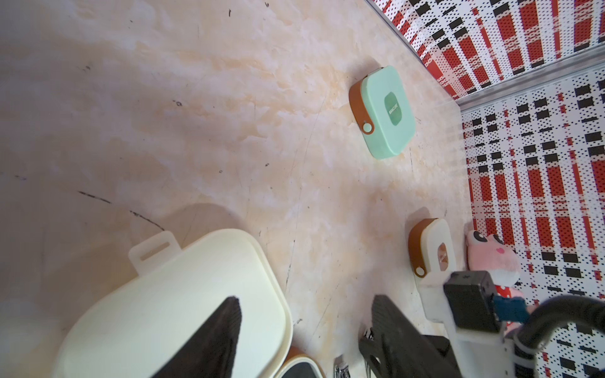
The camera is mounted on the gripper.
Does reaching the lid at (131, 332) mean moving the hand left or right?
left

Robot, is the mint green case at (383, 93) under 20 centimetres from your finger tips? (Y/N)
N

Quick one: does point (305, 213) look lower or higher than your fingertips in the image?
higher

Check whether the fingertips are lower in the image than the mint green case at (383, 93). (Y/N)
Y

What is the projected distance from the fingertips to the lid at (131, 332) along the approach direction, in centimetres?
0.8

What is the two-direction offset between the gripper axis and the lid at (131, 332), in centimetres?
9.7 to the left, 3.2 down

